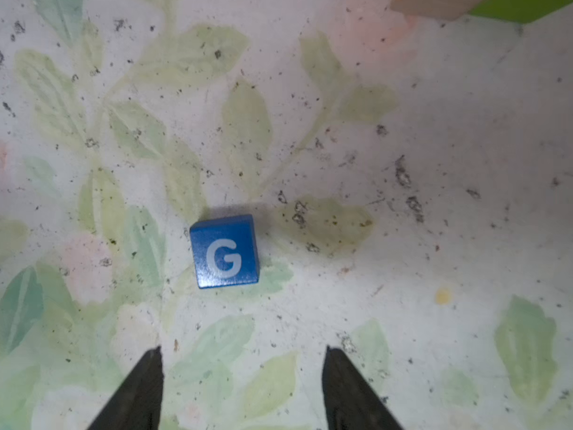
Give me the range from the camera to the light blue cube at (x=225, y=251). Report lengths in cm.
15.1 cm
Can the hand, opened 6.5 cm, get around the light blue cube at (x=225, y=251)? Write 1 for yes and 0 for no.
1
